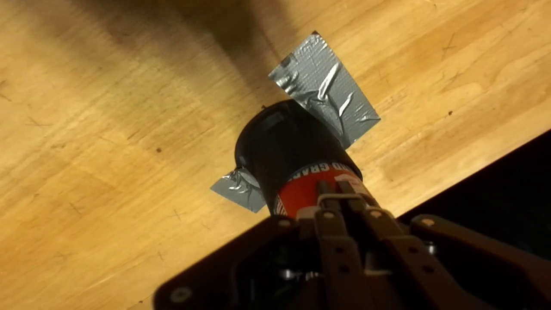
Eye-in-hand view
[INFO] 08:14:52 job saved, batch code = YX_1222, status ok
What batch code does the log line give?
The batch code is YX_1222.
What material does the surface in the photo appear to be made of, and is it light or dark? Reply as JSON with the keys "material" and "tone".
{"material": "wood", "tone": "light"}
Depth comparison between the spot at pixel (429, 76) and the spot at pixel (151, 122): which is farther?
the spot at pixel (429, 76)
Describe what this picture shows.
A dark gripper reaches toward a black cylindrical object with a red label, which sits on a light wooden surface with pieces of silver tape beside it.
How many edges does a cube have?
Twelve edges
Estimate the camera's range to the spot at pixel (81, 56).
202 mm
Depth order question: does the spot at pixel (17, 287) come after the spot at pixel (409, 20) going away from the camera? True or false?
true
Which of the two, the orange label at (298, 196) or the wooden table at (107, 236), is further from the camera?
the wooden table
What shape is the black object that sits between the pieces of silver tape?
The black object is round, like a cylinder.
